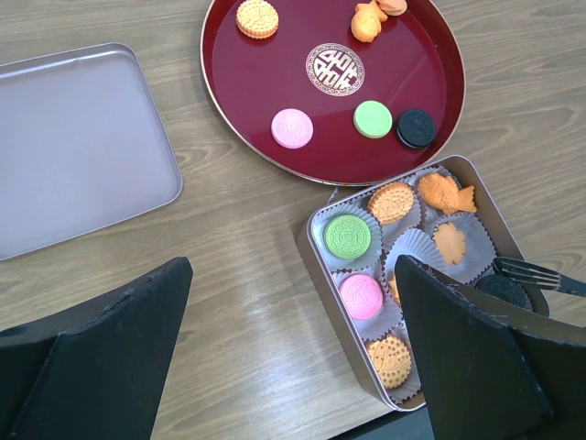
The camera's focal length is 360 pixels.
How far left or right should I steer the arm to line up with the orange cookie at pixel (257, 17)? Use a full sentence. The lateral offset of the orange cookie at pixel (257, 17) from the gripper fingertips is 3.9 cm to the left.
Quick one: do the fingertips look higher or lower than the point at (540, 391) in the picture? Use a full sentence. The fingertips are higher in the picture.
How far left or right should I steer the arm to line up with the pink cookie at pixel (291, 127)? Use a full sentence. The lateral offset of the pink cookie at pixel (291, 127) from the gripper fingertips is 0.2 cm to the left.
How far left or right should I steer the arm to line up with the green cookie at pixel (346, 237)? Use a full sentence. The lateral offset of the green cookie at pixel (346, 237) from the gripper fingertips is 5.2 cm to the right.
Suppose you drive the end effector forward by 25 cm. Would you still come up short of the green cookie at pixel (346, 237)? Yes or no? No
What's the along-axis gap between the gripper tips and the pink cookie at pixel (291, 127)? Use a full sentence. Along the tool axis, the pink cookie at pixel (291, 127) sits beyond the tool tip by 23.5 cm.
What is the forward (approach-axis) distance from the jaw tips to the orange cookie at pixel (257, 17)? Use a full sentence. The gripper's remaining advance to be level with the orange cookie at pixel (257, 17) is 34.5 cm.
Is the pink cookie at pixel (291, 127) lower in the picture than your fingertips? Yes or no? No.
